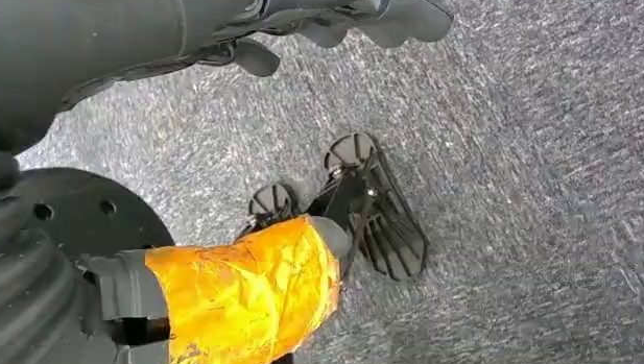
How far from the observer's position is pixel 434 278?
675mm

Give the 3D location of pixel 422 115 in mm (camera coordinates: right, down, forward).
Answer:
(151, -101, 666)

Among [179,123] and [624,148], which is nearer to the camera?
[624,148]

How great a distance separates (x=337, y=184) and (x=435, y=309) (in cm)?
24.7

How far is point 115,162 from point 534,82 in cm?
92.9

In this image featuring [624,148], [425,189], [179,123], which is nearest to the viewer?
[624,148]

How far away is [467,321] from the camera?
657 millimetres

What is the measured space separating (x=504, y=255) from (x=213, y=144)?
578 millimetres

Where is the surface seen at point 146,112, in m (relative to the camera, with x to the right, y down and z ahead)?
(-0.393, -0.158, 1.010)

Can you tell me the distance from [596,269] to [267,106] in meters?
0.58

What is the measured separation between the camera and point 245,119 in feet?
2.80

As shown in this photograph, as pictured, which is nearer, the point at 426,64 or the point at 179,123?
the point at 426,64

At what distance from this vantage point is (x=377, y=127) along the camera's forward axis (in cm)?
70.7

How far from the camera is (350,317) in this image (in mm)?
760

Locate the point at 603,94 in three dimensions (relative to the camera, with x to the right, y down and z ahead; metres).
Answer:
(0.353, -0.110, 0.540)

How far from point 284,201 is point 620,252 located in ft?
1.68

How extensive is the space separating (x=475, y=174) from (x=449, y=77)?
14.6 centimetres

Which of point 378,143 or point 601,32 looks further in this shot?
point 378,143

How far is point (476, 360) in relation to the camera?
65.6cm

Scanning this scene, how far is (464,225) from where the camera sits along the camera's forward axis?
2.117 feet

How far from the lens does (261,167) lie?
2.755 feet

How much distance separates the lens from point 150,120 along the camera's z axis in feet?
3.29

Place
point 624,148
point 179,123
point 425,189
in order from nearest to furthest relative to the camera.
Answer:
point 624,148 < point 425,189 < point 179,123
